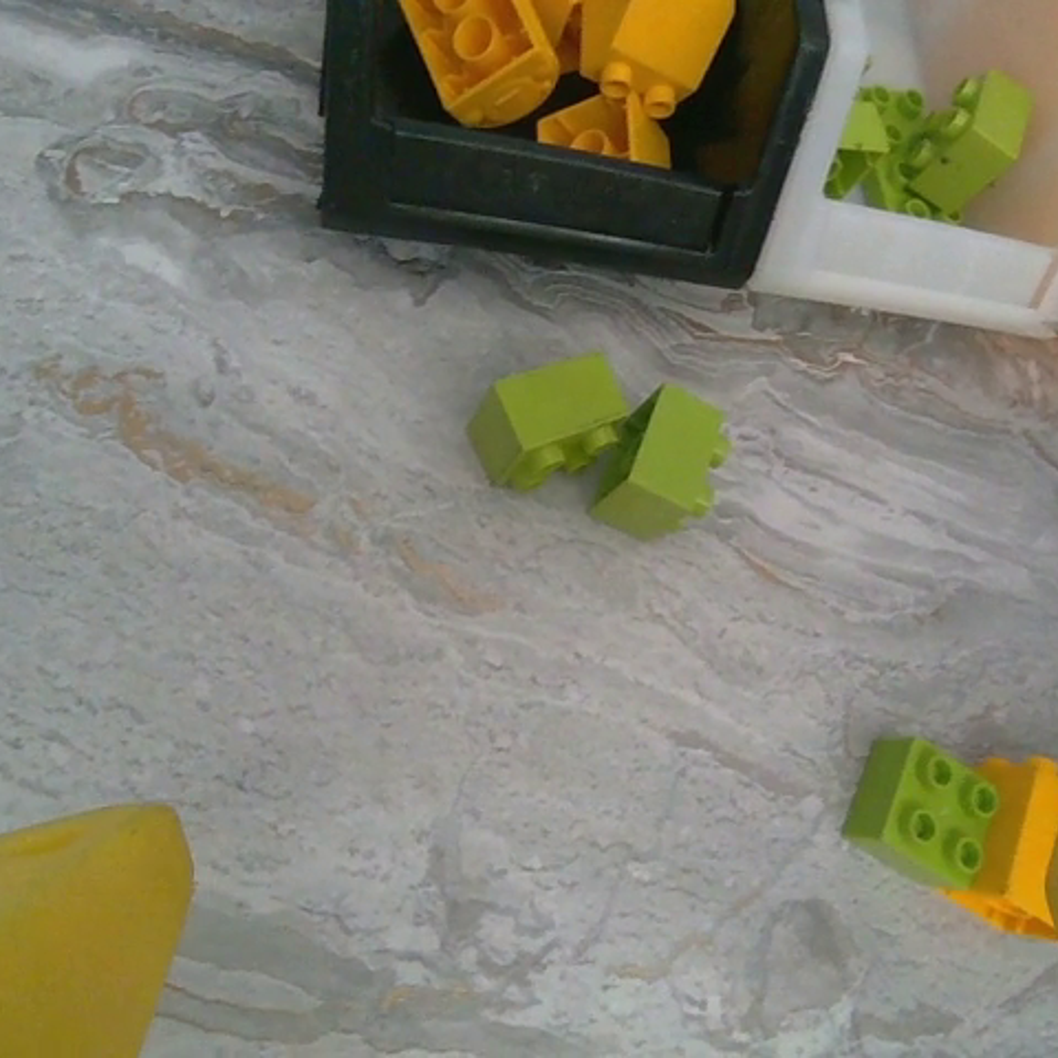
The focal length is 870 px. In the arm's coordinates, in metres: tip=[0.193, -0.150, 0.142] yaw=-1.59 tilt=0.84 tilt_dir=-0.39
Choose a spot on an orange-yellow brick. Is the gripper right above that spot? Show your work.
Orange-yellow brick: pixel (1008, 891)
Going straight down, the gripper lands at: (415, 836)
Offset right in the image ≈ 0.152 m
Offset up in the image ≈ -0.015 m
Image right, in the arm's axes = (cos(yaw), sin(yaw)) = (cos(-1.59), sin(-1.59)) = (-0.019, -1.000)
Image up, in the arm's axes = (-sin(yaw), cos(yaw)) = (1.000, -0.019)
Move = offset right × image right + offset up × image up = 0.152 × (-0.019, -1.000) + (-0.015) × (1.000, -0.019) = (-0.018, -0.152) m
Target = tip + move = (0.193, -0.150) + (-0.018, -0.152) = (0.175, -0.302) m
Distance to move = √((-0.018)² + (-0.152)²) = 0.153 m
Lined up (within 0.02 m)? 0.153 ≥ 0.02, so no
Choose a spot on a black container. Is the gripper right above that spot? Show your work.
Black container: pixel (411, 175)
Going straight down, the gripper lands at: (415, 836)
Offset right in the image ≈ -0.019 m
Offset up in the image ≈ 0.154 m
Image right, in the arm's axes = (cos(yaw), sin(yaw)) = (cos(-1.59), sin(-1.59)) = (-0.019, -1.000)
Image up, in the arm's axes = (-sin(yaw), cos(yaw)) = (1.000, -0.019)
Move = offset right × image right + offset up × image up = -0.019 × (-0.019, -1.000) + 0.154 × (1.000, -0.019) = (0.154, 0.016) m
Target = tip + move = (0.193, -0.150) + (0.154, 0.016) = (0.347, -0.134) m
Distance to move = √(0.154² + 0.016²) = 0.155 m
Lined up (within 0.02 m)? 0.155 ≥ 0.02, so no
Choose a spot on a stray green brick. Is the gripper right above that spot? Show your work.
Stray green brick: pixel (920, 810)
Going straight down, the gripper lands at: (415, 836)
Offset right in the image ≈ 0.131 m
Offset up in the image ≈ 0.006 m
Image right, in the arm's axes = (cos(yaw), sin(yaw)) = (cos(-1.59), sin(-1.59)) = (-0.019, -1.000)
Image up, in the arm's axes = (-sin(yaw), cos(yaw)) = (1.000, -0.019)
Move = offset right × image right + offset up × image up = 0.131 × (-0.019, -1.000) + 0.006 × (1.000, -0.019) = (0.004, -0.131) m
Target = tip + move = (0.193, -0.150) + (0.004, -0.131) = (0.197, -0.281) m
Distance to move = √(0.004² + (-0.131)²) = 0.131 m
Lined up (within 0.02 m)? 0.131 ≥ 0.02, so no
